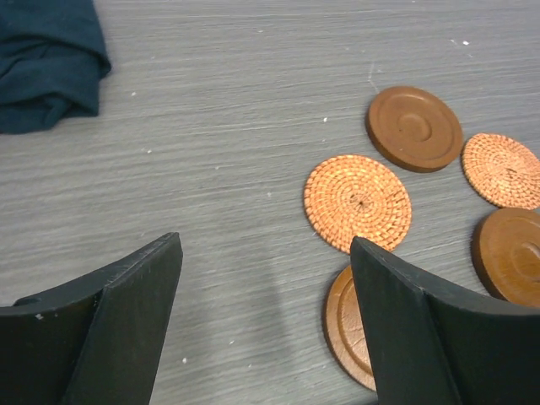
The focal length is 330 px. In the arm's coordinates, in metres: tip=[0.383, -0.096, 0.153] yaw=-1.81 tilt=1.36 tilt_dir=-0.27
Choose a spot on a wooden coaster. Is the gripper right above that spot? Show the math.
Wooden coaster: at (346, 324)
Going straight down, the gripper lands at: (244, 300)
Offset right in the image ≈ 0.081 m
Offset up in the image ≈ -0.018 m
Image right, in the arm's axes = (cos(yaw), sin(yaw)) = (cos(-1.81), sin(-1.81)) = (-0.237, -0.972)
Image up, in the arm's axes = (-sin(yaw), cos(yaw)) = (0.972, -0.237)
Move = offset right × image right + offset up × image up = 0.081 × (-0.237, -0.972) + (-0.018) × (0.972, -0.237) = (-0.037, -0.074) m
Target = tip + move = (0.383, -0.096) + (-0.037, -0.074) = (0.346, -0.170) m
Length of the move = √((-0.037)² + (-0.074)²) = 0.083 m
Lined up (within 0.02 m)? 0.083 ≥ 0.02, so no
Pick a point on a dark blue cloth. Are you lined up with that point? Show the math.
Dark blue cloth: at (46, 59)
Going straight down, the gripper lands at: (244, 300)
Offset right in the image ≈ -0.184 m
Offset up in the image ≈ 0.190 m
Image right, in the arm's axes = (cos(yaw), sin(yaw)) = (cos(-1.81), sin(-1.81)) = (-0.237, -0.972)
Image up, in the arm's axes = (-sin(yaw), cos(yaw)) = (0.972, -0.237)
Move = offset right × image right + offset up × image up = -0.184 × (-0.237, -0.972) + 0.190 × (0.972, -0.237) = (0.228, 0.134) m
Target = tip + move = (0.383, -0.096) + (0.228, 0.134) = (0.611, 0.038) m
Length of the move = √(0.228² + 0.134²) = 0.264 m
Lined up (within 0.02 m)? 0.264 ≥ 0.02, so no
